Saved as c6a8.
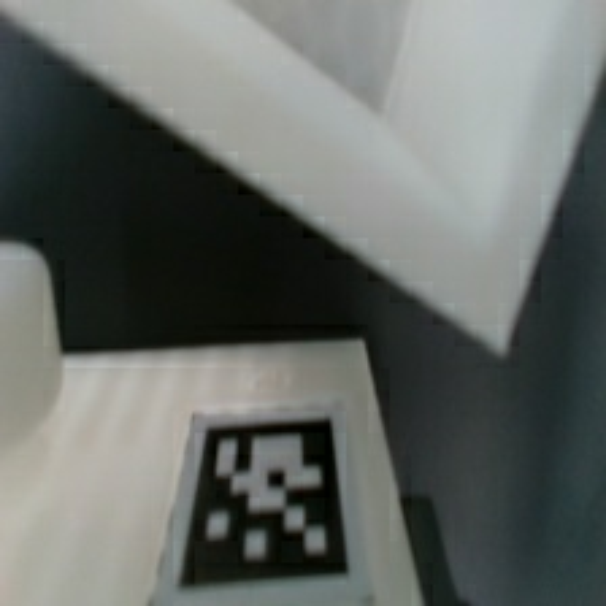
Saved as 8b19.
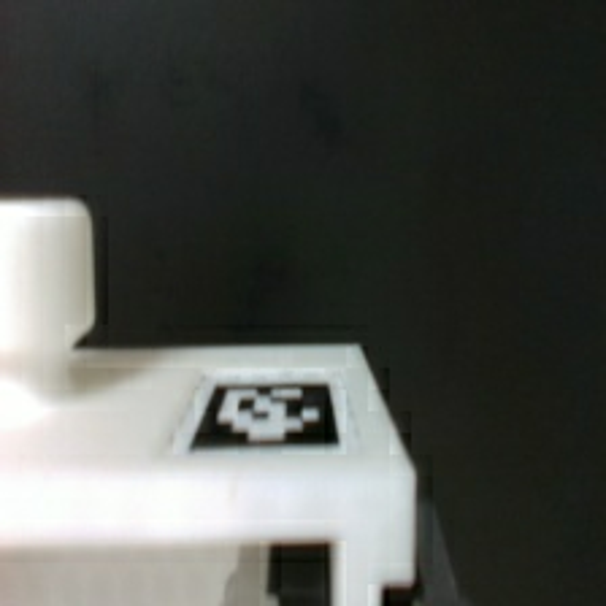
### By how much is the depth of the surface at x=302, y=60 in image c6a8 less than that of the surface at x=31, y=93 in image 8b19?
0.049 meters

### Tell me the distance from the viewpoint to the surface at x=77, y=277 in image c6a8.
~0.079 meters

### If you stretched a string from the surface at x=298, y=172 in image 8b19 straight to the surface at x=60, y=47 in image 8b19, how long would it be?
~0.070 meters

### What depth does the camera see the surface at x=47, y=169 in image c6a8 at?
~0.075 meters

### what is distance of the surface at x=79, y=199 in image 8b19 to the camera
~0.127 meters

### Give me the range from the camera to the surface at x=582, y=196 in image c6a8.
~0.082 meters

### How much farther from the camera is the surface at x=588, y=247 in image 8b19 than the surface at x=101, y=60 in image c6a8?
0.112 meters

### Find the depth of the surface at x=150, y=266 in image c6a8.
~0.080 meters

